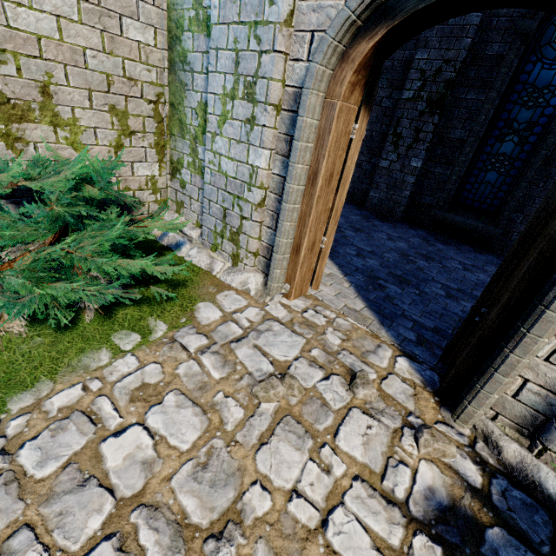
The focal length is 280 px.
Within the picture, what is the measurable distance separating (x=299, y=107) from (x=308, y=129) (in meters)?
0.18

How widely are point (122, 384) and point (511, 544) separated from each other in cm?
273

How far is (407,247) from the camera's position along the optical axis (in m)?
5.68

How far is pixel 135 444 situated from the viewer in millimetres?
1884

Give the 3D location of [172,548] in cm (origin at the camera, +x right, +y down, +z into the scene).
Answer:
(-57, 147, 151)

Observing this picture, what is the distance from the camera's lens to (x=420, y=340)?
120 inches

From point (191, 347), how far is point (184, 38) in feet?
11.5

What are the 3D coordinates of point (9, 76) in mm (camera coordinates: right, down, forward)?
(-2544, -1917, 2639)

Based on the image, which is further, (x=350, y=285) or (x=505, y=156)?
(x=505, y=156)

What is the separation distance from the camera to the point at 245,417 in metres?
2.08

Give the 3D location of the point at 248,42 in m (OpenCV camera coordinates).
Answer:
(-0.27, -2.10, 2.47)

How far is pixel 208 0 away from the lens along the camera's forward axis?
287 centimetres

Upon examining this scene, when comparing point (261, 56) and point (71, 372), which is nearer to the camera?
point (71, 372)

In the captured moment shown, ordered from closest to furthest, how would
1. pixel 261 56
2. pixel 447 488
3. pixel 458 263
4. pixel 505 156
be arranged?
pixel 447 488
pixel 261 56
pixel 458 263
pixel 505 156

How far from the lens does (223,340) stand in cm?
262

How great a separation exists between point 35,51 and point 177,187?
1.90m

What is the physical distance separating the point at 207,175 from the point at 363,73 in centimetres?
194

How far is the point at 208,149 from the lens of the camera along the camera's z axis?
126 inches

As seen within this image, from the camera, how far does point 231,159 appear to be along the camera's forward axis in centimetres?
301

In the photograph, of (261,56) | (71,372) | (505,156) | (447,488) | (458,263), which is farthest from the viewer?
(505,156)

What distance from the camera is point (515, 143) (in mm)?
5965

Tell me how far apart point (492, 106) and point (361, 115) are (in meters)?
5.13

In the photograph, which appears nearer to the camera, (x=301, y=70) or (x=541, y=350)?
(x=541, y=350)
